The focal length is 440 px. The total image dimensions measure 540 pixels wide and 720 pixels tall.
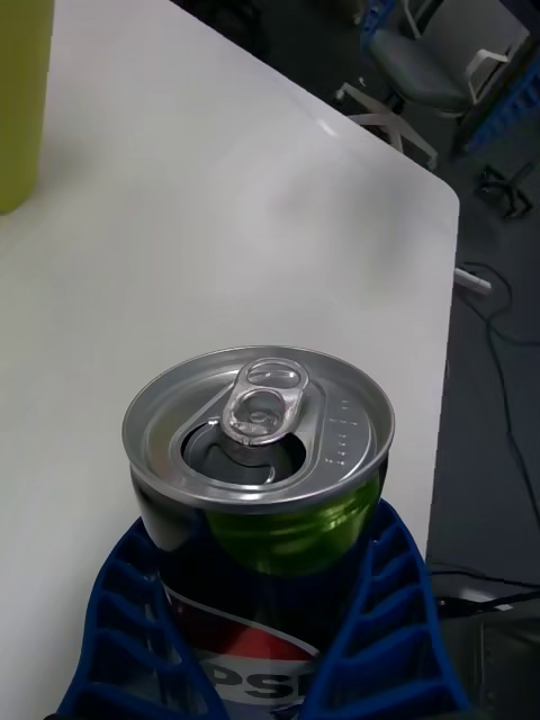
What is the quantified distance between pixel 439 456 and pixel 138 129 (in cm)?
144.2

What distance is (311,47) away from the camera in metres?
2.76

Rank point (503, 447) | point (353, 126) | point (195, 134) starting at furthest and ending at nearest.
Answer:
point (503, 447) → point (353, 126) → point (195, 134)

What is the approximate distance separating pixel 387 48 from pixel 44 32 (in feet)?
7.36

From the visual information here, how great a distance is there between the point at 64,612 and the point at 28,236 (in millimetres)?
276

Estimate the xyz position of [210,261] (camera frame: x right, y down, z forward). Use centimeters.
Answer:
(-5.5, -9.6, 41.9)

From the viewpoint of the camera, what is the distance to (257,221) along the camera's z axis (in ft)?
1.56

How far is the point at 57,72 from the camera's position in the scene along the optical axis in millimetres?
467

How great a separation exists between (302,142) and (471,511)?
1383mm

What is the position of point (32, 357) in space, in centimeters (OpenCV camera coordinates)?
(-16.5, -0.4, 30.7)

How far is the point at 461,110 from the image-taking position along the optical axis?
2125mm

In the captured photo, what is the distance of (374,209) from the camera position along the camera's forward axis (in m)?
0.58

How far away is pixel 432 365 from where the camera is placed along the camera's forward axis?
1.555 feet

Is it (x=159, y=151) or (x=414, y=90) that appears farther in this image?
(x=414, y=90)

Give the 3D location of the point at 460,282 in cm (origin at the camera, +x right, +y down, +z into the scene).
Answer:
(91.0, -37.6, 208.7)

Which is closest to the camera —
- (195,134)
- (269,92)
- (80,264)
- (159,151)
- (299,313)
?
(80,264)

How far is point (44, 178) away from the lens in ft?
1.28

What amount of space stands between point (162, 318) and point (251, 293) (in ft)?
0.31

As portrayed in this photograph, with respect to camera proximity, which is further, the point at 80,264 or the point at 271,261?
the point at 271,261

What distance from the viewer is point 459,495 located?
1.51 m

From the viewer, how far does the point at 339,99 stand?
247.5cm

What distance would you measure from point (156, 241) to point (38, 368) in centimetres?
16.2

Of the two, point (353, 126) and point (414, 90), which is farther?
point (414, 90)
